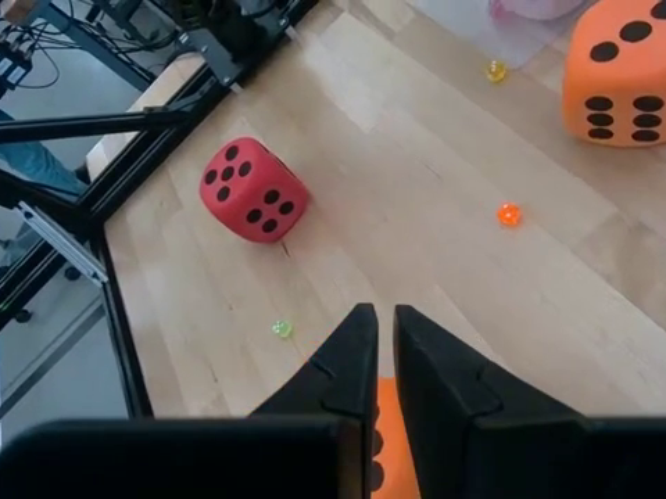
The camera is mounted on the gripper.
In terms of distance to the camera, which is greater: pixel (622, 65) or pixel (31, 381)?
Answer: pixel (31, 381)
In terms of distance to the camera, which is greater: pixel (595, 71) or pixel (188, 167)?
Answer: pixel (188, 167)
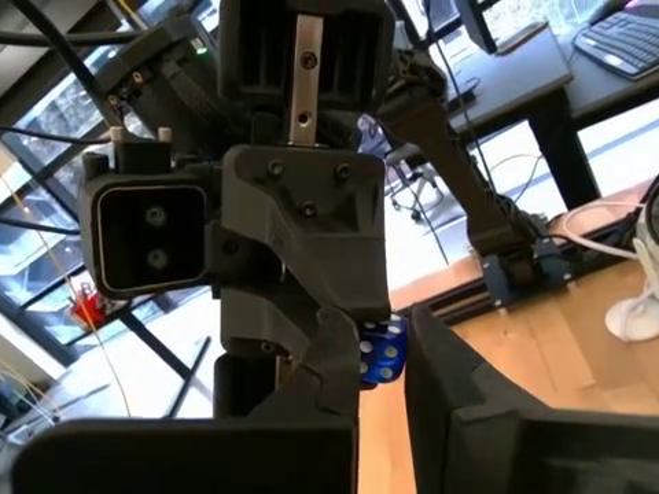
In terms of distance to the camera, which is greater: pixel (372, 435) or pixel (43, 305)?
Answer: pixel (43, 305)
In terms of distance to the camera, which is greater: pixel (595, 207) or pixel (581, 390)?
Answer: pixel (595, 207)
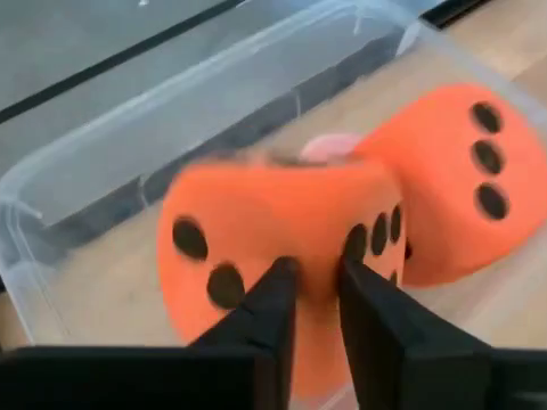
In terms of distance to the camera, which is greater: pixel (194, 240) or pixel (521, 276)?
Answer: pixel (521, 276)
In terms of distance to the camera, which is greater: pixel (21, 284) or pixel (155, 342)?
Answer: pixel (155, 342)
